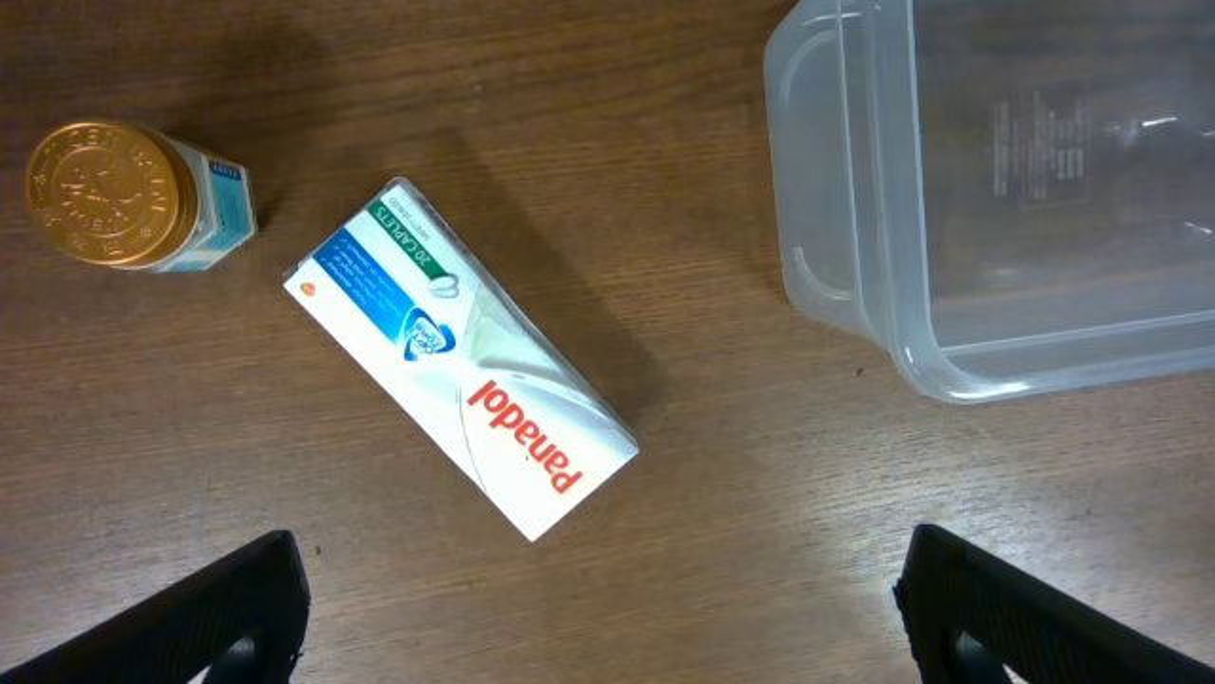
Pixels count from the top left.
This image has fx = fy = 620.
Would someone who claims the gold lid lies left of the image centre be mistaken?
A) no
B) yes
A)

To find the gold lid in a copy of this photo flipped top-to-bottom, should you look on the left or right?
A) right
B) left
B)

